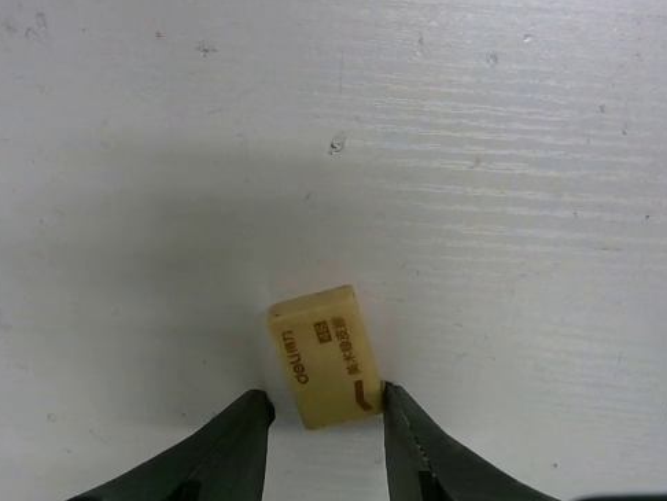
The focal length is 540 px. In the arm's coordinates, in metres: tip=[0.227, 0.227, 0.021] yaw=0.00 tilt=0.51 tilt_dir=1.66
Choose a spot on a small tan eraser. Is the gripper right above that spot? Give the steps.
Small tan eraser: at (319, 331)
Where the gripper would land: (325, 399)
Error right in the picture ~ -0.001 m
Error up in the picture ~ 0.022 m
Picture right, in the arm's axes = (cos(yaw), sin(yaw)) = (cos(0.00), sin(0.00)) = (1.000, 0.000)
Picture up, in the arm's axes = (-sin(yaw), cos(yaw)) = (0.000, 1.000)
Move = error right * picture right + error up * picture up = -0.001 * (1.000, 0.000) + 0.022 * (0.000, 1.000) = (-0.001, 0.022) m
Target = tip + move = (0.227, 0.227) + (-0.001, 0.022) = (0.226, 0.249) m
Length of the move = sqrt((-0.001)**2 + 0.022**2) = 0.022 m
Lined up (within 0.02 m)? 0.022 >= 0.02, so no
